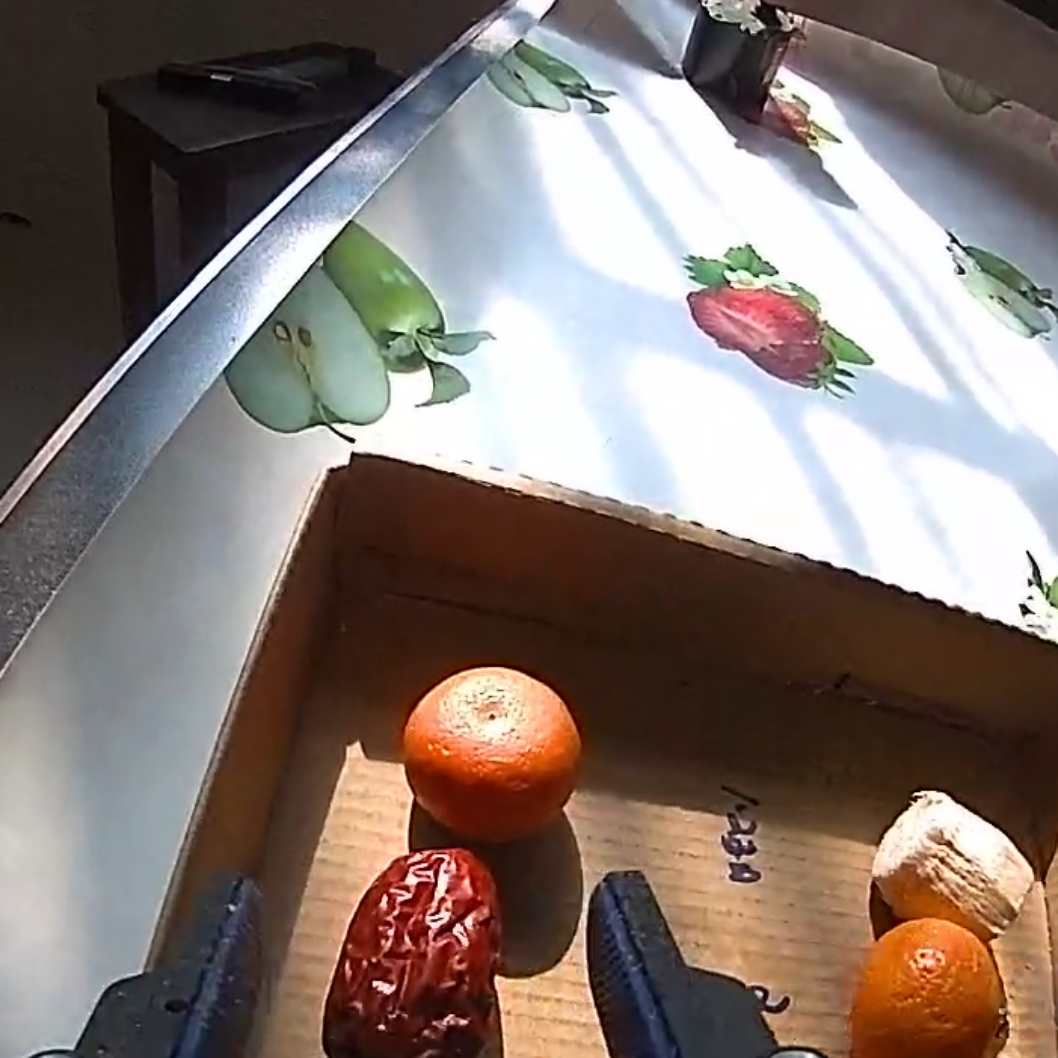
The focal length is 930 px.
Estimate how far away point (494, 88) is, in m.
0.358
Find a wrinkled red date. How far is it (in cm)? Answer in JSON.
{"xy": [415, 966], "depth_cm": 14.2}
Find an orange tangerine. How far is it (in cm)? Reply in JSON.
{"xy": [486, 749], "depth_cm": 16.5}
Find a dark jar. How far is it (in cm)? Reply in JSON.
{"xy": [741, 41], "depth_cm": 41.7}
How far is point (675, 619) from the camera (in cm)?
20.2
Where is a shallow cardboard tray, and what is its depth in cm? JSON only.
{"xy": [672, 547], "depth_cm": 18.8}
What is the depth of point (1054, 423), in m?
0.318
